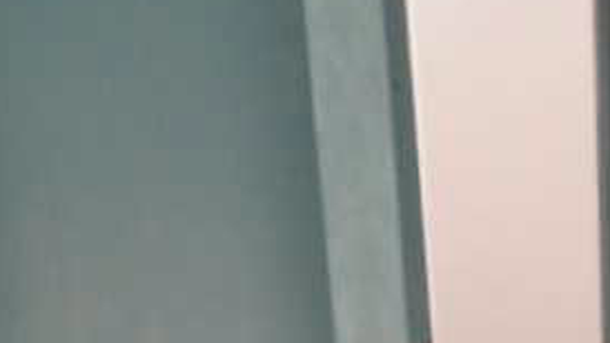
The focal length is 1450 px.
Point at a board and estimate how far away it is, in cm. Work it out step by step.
Location: (506, 92)
Endpoints: (428, 281), (602, 275)
Apparent span = sqrt((602 - 428)^2 + (281 - 275)^2) = 174 px
Actual span: about 1.4 cm
Distance = focal length * actual span / apparent span = 1450 * 1.4 / 174 = 11.7 cm
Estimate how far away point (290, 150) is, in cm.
22.4
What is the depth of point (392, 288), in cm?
23.1
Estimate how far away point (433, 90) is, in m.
0.115
